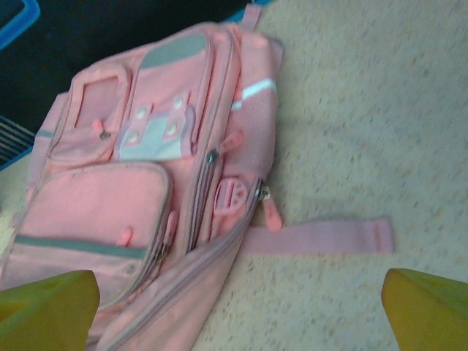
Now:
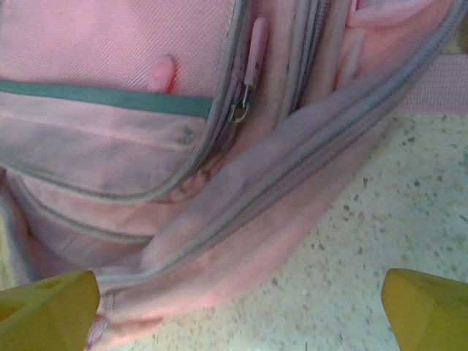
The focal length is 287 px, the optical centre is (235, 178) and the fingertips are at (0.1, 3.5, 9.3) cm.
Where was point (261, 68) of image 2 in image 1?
[173, 235]
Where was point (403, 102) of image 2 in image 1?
[244, 249]
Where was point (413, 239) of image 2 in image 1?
[255, 326]
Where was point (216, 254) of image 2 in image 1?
[140, 339]
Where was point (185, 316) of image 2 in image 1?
out of view
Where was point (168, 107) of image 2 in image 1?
[124, 253]
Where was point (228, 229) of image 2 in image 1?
[147, 321]
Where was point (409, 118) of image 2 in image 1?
[250, 257]
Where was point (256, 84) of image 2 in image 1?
[170, 243]
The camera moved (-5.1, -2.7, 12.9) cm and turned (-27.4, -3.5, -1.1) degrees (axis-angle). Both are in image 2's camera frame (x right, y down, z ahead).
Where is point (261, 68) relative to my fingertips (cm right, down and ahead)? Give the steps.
Same point in image 1: (173, 235)
Lens distortion: small
Corrected for the turn = (173, 235) rotated by (27.4, 3.5, 1.1) degrees = (191, 94)
Parallax in x = 191 - 261 = -70 px
Pixels from centre = 191 - 235 = -44 px
Depth = (focal length * move right - pixels from centre * move ahead) / parallax = (287 * (-5.1) - (-44) * 12.9) / (-70) = (-1463.7 - (-567.6)) / (-70) = -896.1 / (-70) = 12.8 cm
Right of the camera = (x - centre x) * depth / focal length = (261 - 235) * 12.8 / 287 = 1.2 cm
Down from the camera = (y - centre y) * depth / focal length = (68 - 178) * 12.8 / 287 = -4.9 cm
From the fingertips = (right, down, depth) - fingertips = (1.2, -4.9, 12.8) - (0.1, 3.5, 9.3) = (1.1, -8.4, 3.5) cm
Between the fingers? no
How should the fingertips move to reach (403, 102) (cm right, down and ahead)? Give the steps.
Same point in image 1: (244, 249)
Lens distortion: small
Corrected for the turn = (244, 249) rotated by (27.4, 3.5, 1.1) degrees = (262, 109)
Parallax in x = 262 - 403 = -141 px
Pixels from centre = 262 - 235 = 27 px
Depth = (focal length * move right - pixels from centre * move ahead) / parallax = (287 * (-5.1) - 27 * 12.9) / (-141) = (-1463.7 - 348.3) / (-141) = -1812 / (-141) = 12.9 cm
Right of the camera = (x - centre x) * depth / focal length = (403 - 235) * 12.9 / 287 = 7.6 cm
Down from the camera = (y - centre y) * depth / focal length = (102 - 178) * 12.9 / 287 = -3.4 cm
From the fingertips = (right, down, depth) - fingertips = (7.6, -3.4, 12.9) - (0.1, 3.5, 9.3) = (7.5, -6.9, 3.6) cm
Between the fingers? no
